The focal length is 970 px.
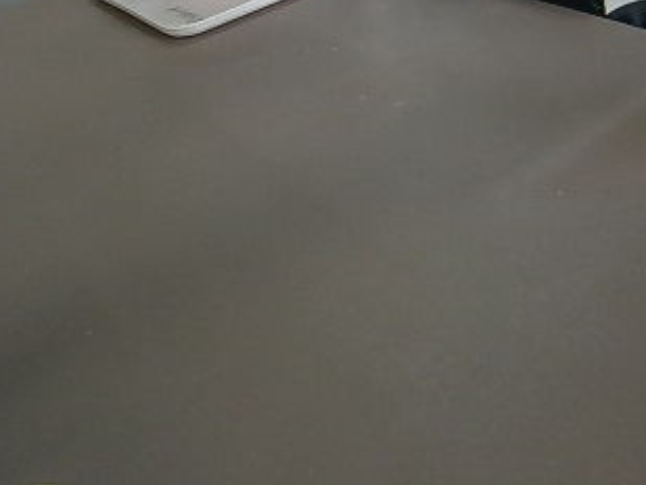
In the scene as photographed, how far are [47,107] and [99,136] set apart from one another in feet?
0.38

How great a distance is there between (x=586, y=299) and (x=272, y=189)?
9.72 inches

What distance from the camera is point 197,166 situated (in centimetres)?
74.2

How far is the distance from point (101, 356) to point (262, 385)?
107mm

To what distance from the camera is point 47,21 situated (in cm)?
114.8

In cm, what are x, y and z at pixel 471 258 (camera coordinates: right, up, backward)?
(8.5, -0.8, -57.3)

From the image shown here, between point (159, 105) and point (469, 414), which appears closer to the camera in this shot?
point (469, 414)

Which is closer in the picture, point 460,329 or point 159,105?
point 460,329

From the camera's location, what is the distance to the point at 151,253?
646mm

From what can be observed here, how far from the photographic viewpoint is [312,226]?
634 mm

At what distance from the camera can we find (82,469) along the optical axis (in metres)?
0.49

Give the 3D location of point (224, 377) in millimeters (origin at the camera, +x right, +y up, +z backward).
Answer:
(-53, -72, -527)

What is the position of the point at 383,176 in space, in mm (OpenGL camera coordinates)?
(42, 46, -671)

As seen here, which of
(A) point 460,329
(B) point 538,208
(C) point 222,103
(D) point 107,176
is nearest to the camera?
(A) point 460,329

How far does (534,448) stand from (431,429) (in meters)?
0.05

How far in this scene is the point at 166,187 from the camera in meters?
0.72

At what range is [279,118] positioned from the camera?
78.5 centimetres

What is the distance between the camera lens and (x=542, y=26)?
832 mm

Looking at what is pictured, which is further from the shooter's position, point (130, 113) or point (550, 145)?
point (130, 113)

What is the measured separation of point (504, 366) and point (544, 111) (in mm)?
269

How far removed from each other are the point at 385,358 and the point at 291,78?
0.39 meters

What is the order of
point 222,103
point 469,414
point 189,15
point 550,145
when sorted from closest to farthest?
point 469,414
point 550,145
point 222,103
point 189,15

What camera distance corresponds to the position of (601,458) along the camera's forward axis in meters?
0.44
